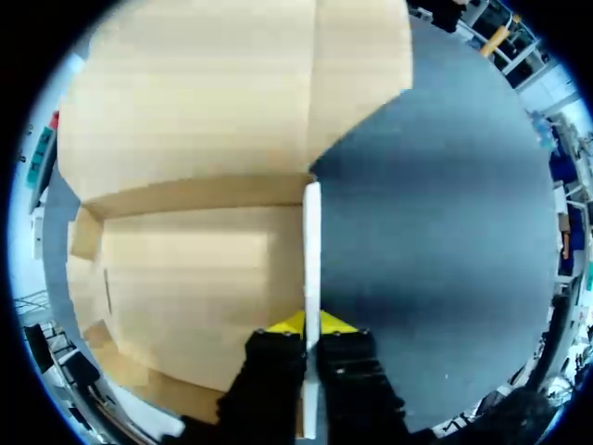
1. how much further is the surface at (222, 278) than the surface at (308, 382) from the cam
About 0.025 metres.
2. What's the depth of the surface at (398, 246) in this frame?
About 0.113 metres.
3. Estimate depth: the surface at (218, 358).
About 0.107 metres.
